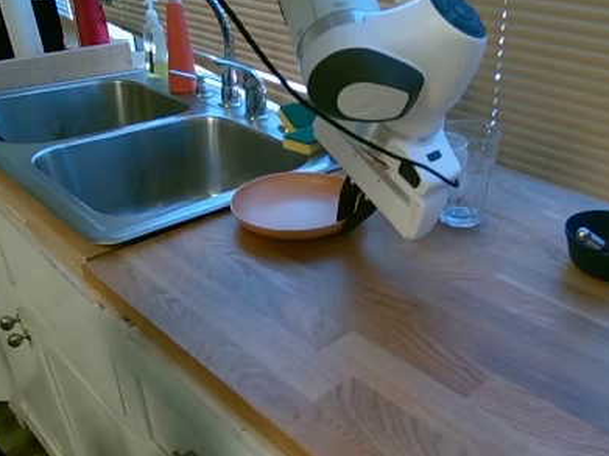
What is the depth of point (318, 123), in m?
0.756
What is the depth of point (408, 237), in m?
0.715
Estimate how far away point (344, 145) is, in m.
0.736
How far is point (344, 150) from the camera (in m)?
0.739
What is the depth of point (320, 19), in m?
0.559
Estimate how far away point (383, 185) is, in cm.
71.3
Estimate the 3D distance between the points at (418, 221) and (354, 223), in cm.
12.7
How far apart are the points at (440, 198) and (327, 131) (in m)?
0.170
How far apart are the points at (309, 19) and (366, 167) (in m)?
0.199
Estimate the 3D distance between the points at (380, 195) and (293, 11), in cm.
22.7
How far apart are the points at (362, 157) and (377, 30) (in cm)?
19.7
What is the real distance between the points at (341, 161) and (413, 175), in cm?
13.1
